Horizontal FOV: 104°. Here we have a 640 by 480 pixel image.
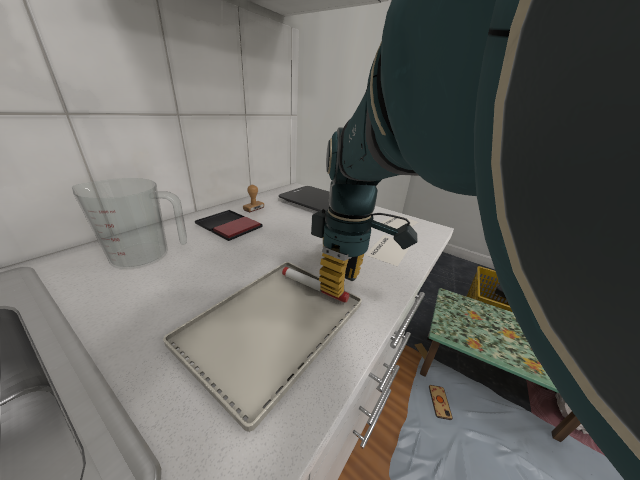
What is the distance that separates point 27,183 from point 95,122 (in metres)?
0.16

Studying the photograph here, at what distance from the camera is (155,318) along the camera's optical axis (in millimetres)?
381

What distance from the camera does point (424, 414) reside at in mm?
1144

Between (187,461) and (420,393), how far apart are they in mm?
1285

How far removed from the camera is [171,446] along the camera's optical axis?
0.25 metres

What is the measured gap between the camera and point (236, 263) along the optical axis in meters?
0.52

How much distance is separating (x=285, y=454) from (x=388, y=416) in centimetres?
110.9

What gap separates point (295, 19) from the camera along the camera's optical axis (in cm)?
79.0

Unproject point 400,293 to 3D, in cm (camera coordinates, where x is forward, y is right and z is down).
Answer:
(47.0, 15.1, 10.0)

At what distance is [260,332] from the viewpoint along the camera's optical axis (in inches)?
14.48

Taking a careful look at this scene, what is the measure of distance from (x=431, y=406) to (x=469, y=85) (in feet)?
4.82

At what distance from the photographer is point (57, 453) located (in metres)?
0.37

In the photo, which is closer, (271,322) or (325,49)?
(271,322)

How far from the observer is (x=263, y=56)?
29.02 inches

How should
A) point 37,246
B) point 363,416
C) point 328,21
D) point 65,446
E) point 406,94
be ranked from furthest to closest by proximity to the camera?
point 328,21
point 363,416
point 37,246
point 65,446
point 406,94

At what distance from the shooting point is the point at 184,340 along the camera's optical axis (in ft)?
1.14

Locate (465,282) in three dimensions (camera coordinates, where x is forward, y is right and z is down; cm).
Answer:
(205.3, 118.7, 34.7)

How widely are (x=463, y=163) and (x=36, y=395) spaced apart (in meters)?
0.70

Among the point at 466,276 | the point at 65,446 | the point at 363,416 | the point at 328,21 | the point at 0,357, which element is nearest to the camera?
the point at 65,446

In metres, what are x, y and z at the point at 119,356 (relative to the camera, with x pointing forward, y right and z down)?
(0.324, -0.258, 0.150)

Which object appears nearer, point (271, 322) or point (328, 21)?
point (271, 322)

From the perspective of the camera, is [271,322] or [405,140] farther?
[271,322]

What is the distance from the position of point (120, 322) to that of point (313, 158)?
90.9cm
